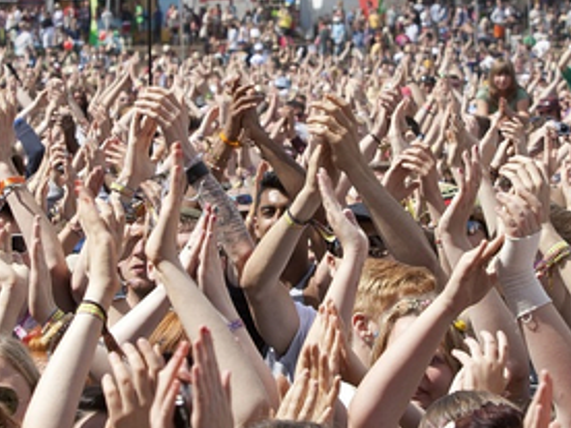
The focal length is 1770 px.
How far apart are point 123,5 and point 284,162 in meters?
44.5

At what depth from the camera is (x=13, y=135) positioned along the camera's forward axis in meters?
9.25

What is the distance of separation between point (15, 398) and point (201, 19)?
133 feet

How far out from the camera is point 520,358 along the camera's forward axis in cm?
505

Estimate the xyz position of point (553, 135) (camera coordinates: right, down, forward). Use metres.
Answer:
(1.65, -0.49, 10.95)

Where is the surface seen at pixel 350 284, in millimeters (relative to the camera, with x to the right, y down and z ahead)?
(195, 210, 5297)

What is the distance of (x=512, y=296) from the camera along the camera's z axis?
4.65m

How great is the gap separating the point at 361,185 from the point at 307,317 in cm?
48

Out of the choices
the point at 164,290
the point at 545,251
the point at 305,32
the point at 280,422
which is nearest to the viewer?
the point at 280,422

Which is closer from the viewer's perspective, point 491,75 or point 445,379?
point 445,379

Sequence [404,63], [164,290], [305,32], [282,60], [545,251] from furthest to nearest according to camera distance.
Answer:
[305,32] > [282,60] > [404,63] > [545,251] > [164,290]

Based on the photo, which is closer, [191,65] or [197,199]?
[197,199]

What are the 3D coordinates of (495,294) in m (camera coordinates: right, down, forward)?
(0.58, 0.22, 4.87)

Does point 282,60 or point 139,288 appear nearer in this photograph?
point 139,288

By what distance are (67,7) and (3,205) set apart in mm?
42526

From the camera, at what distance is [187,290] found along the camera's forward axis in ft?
14.8

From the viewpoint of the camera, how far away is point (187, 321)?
4389 mm

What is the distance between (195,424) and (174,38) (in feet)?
136

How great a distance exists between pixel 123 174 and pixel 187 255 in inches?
83.2

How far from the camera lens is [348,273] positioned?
17.4ft

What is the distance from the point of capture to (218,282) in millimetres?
5073

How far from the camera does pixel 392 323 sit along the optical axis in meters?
5.07

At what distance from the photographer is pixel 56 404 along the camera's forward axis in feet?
12.9
